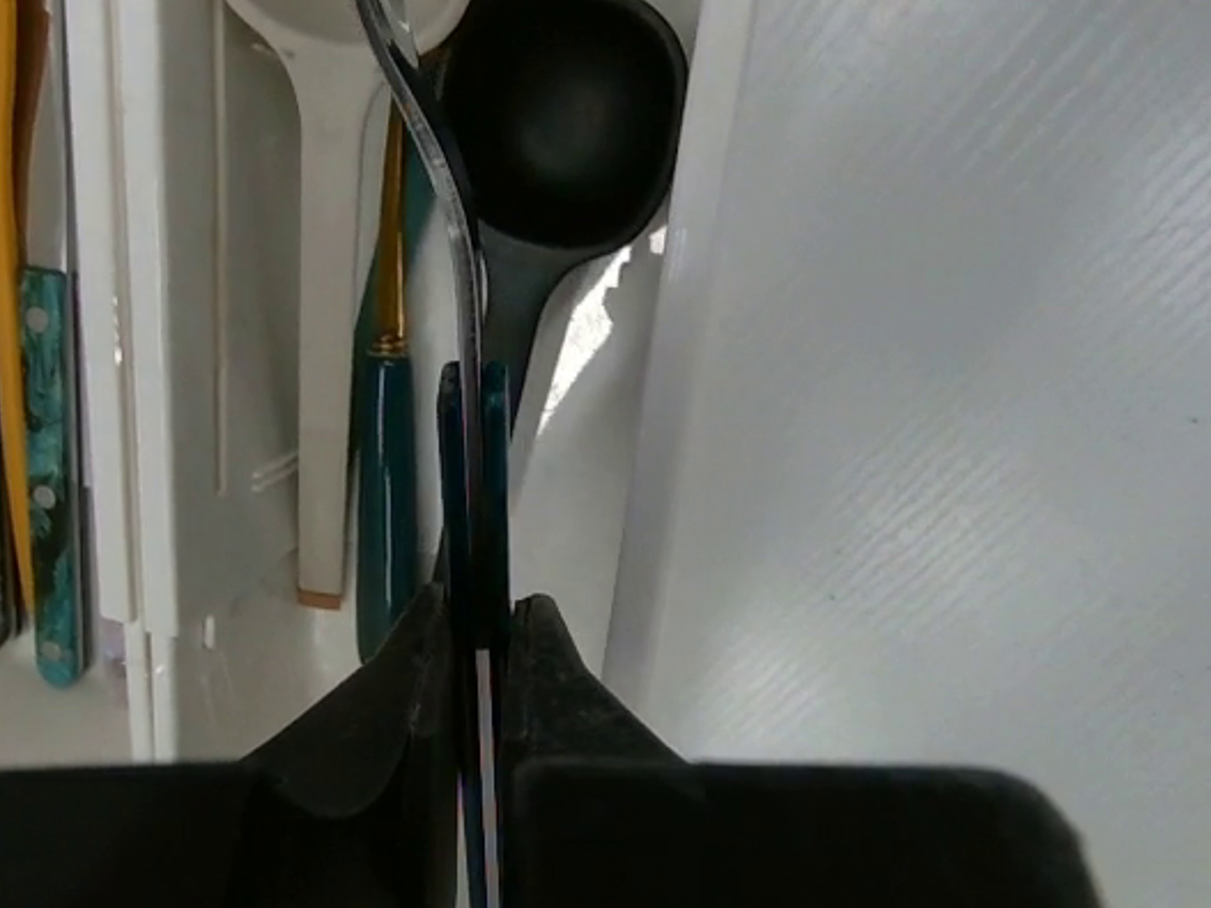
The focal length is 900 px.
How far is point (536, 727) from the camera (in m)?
0.086
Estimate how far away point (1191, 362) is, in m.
0.172
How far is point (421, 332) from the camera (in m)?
0.196
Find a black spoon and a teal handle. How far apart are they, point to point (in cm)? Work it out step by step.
Black spoon: pixel (564, 70), depth ≈ 16.0 cm
Teal handle: pixel (387, 437), depth ≈ 19.7 cm
Difference in the image plane ≈ 7.3 cm
Depth difference = 19.7 - 16.0 = 3.7 cm
Straight-line distance = sqrt(difference in the image plane^2 + depth difference^2) = sqrt(7.3^2 + 3.7^2) = 8.2 cm
